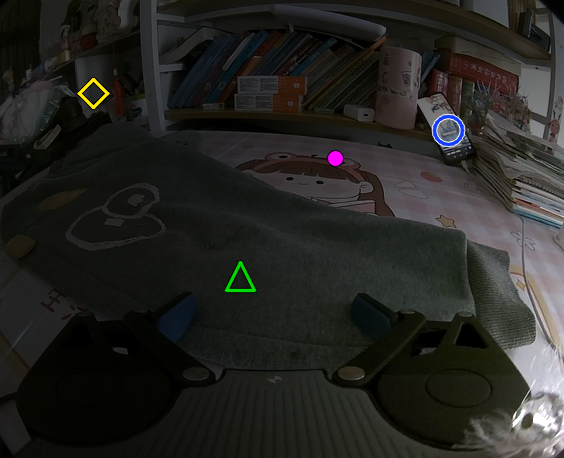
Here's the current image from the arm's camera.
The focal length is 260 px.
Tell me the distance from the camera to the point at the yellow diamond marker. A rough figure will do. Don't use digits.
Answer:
seventy-one centimetres
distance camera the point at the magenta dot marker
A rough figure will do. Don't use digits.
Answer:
thirty-nine centimetres
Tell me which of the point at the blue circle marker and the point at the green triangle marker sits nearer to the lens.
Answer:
the point at the green triangle marker
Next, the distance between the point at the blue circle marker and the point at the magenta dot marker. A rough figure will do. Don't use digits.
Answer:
twenty-seven centimetres
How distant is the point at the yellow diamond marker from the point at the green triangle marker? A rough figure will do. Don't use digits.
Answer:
one hundred two centimetres
